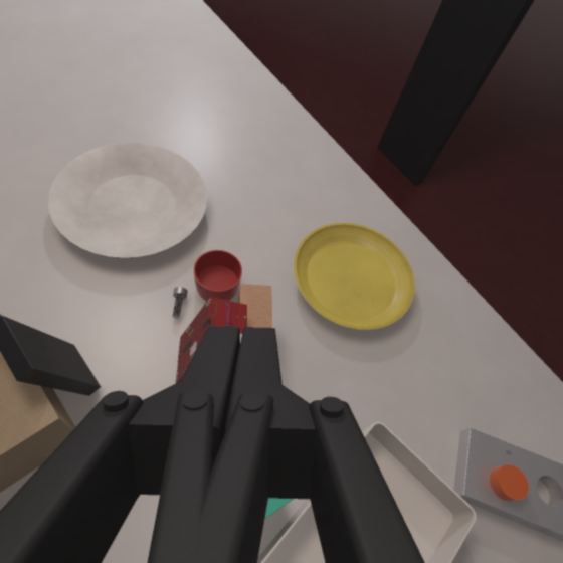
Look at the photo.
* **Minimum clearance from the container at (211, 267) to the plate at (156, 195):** 3 cm
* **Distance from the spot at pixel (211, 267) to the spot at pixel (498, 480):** 36 cm
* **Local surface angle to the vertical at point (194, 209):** 61 deg
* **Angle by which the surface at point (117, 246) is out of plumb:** 62 deg
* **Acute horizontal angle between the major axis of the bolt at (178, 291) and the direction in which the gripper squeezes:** 89 deg
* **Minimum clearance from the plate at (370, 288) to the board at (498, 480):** 13 cm
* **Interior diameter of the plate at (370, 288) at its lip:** 14 cm
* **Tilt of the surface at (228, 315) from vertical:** 72 deg
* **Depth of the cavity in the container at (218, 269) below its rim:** 3 cm
